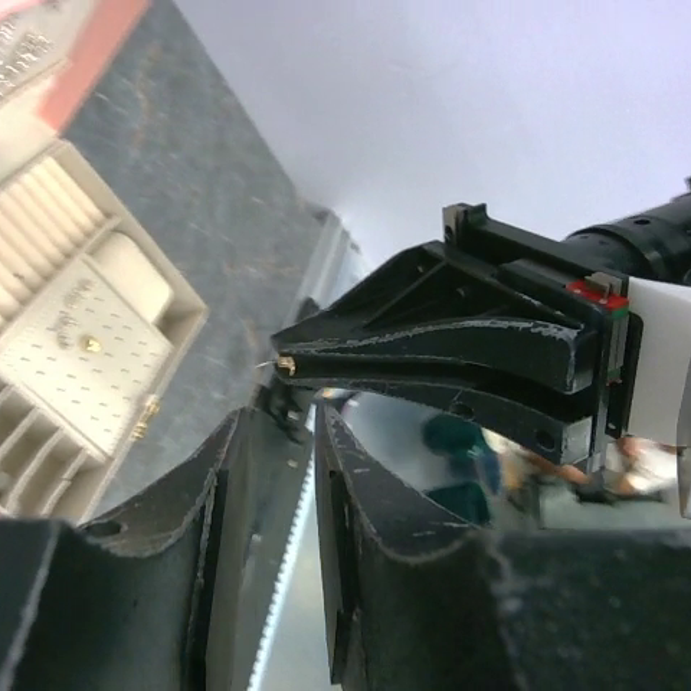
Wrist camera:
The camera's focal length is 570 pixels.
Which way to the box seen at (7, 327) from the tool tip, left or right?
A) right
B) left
B)

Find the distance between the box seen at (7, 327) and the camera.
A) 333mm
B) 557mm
A)

